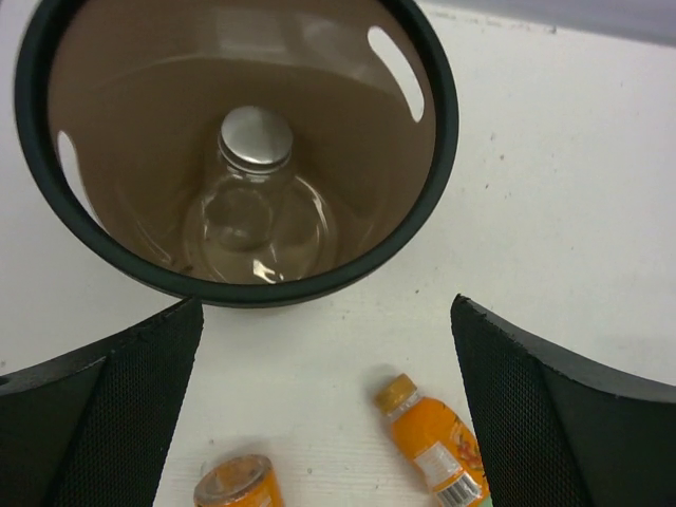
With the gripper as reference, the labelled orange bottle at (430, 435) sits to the right.
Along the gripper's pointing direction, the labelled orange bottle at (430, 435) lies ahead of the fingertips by 0.036 meters.
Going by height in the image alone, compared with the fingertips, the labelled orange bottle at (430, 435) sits lower.
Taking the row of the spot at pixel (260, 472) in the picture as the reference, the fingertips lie above it.
